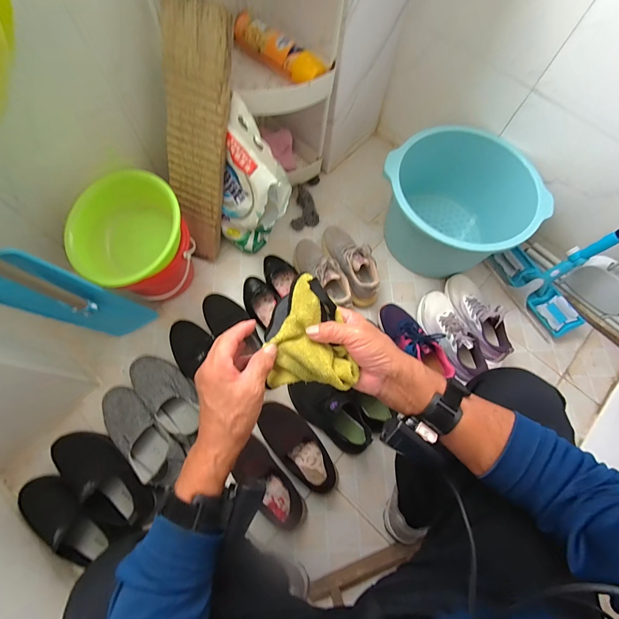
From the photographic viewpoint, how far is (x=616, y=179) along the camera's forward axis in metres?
0.716

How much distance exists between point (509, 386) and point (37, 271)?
2.461ft

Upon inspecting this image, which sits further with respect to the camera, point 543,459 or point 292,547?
point 292,547

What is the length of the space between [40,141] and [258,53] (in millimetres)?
484

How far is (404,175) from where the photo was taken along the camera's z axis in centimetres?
97.6

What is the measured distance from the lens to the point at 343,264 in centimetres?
86.5

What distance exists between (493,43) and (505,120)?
170mm

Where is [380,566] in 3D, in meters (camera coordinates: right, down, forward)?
(0.150, 0.540, 0.678)

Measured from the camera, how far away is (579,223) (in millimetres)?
814

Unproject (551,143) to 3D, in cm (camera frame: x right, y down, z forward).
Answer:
(58.0, -39.7, 77.2)

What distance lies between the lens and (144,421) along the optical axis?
2.327ft

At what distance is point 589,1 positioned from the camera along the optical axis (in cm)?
58.1

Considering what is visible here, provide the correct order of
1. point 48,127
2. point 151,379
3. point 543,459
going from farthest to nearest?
1. point 151,379
2. point 48,127
3. point 543,459

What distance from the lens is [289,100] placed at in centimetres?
70.7

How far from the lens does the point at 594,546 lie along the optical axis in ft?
0.874

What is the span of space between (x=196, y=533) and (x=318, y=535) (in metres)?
0.517

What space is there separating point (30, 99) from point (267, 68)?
469mm

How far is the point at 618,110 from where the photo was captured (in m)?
0.662

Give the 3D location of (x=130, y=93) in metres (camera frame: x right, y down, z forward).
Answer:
(-0.384, -0.464, 0.693)

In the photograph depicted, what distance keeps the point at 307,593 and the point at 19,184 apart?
1003 millimetres

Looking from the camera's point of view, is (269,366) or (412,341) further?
(412,341)

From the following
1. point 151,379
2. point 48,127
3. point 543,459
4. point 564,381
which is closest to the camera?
point 543,459
